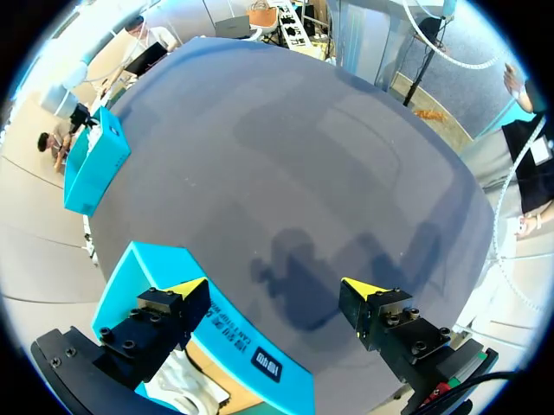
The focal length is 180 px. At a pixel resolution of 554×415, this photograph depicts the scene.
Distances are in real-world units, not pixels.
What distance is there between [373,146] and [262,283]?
1.166ft

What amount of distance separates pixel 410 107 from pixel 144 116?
6.503 feet

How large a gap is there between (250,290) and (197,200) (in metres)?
0.209

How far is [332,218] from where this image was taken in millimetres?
315

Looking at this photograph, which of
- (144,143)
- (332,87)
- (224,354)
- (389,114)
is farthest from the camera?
(144,143)

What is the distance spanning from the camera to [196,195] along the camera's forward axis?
1.183ft

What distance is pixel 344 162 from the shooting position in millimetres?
336

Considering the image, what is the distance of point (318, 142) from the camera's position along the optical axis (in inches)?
13.90

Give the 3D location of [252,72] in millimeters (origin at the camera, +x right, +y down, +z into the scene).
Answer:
(-72, -433, 443)

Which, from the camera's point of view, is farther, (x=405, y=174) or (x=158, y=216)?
(x=158, y=216)

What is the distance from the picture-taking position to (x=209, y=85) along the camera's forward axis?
45.6 cm

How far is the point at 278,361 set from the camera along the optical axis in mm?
226

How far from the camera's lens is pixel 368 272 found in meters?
0.283

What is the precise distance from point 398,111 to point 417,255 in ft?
1.187

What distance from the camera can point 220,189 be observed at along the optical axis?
1.169ft

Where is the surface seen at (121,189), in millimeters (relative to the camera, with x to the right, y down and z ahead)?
(-470, -67, 410)

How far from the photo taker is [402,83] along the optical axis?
1.236 metres

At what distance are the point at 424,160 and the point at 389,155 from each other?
0.105 meters

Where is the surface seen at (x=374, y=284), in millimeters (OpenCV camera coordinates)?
(178, 130, 276)

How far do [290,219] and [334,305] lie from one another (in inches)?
6.90

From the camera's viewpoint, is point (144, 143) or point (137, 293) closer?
point (137, 293)

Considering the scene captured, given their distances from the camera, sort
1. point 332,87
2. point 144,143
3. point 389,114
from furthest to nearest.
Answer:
point 144,143, point 332,87, point 389,114
